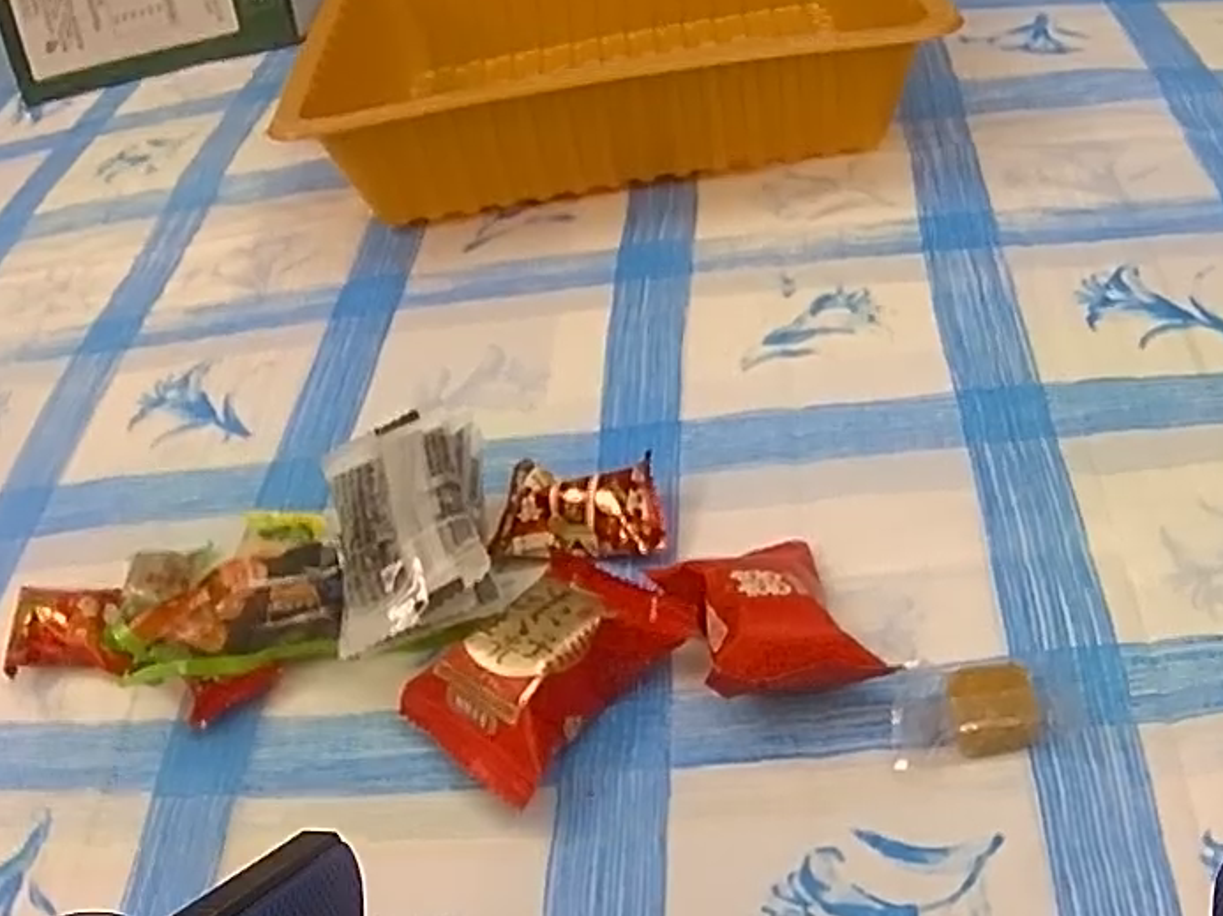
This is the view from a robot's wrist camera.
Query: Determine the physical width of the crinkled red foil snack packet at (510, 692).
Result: ~3.5 cm.
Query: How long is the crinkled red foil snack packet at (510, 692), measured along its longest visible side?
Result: ~6.5 cm.
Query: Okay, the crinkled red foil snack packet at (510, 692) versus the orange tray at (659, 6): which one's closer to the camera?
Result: The crinkled red foil snack packet.
